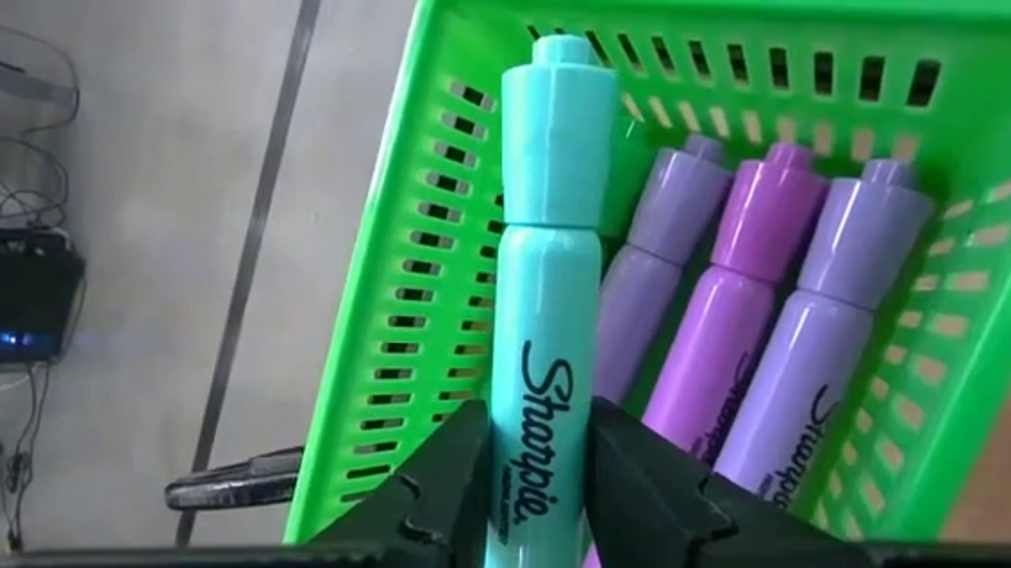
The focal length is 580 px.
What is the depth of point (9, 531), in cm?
257.2
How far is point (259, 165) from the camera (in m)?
1.590
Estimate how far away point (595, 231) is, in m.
0.090
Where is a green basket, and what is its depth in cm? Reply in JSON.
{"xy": [436, 268], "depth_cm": 14.5}
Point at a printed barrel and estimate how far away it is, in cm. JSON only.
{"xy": [531, 402], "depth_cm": 9.0}
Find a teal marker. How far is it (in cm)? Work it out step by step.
Location: (540, 250)
Edges: (493, 337), (593, 342)
Span in the image = √((593 - 493)² + (342 - 337)²) = 100 px
Actual span ≈ 1.6 cm
Distance = focal length × actual span / span in the image = 580 × 1.6 / 100 = 9.3 cm
